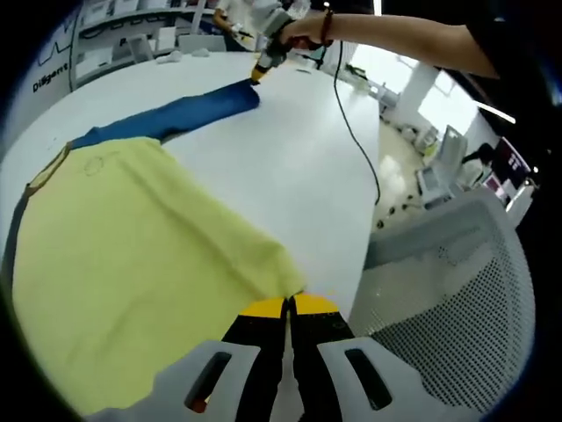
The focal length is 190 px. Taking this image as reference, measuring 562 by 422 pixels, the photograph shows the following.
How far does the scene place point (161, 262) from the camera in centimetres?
12.2

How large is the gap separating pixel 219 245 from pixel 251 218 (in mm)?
44

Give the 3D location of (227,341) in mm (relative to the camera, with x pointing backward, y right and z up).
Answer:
(-60, -24, -54)

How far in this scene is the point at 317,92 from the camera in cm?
61.8

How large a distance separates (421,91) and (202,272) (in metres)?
5.892

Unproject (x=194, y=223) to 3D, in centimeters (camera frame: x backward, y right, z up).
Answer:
(-15.2, -8.0, -1.2)

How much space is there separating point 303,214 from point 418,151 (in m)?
5.181

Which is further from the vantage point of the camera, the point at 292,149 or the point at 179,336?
the point at 292,149

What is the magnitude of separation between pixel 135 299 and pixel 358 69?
455.7 centimetres

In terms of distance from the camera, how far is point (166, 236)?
13.6cm

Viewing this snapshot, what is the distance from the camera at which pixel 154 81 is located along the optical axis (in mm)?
349

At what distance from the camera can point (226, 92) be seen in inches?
13.05

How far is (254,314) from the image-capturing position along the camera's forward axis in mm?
87

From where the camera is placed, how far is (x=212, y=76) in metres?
0.451

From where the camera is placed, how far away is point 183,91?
1.067ft

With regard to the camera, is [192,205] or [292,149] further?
[292,149]

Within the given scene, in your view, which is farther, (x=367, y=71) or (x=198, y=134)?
(x=367, y=71)

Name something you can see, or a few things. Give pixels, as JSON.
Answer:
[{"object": "mesh chair", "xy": [457, 291]}, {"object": "black cable", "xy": [351, 133]}, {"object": "yellow shirt", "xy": [122, 264]}]
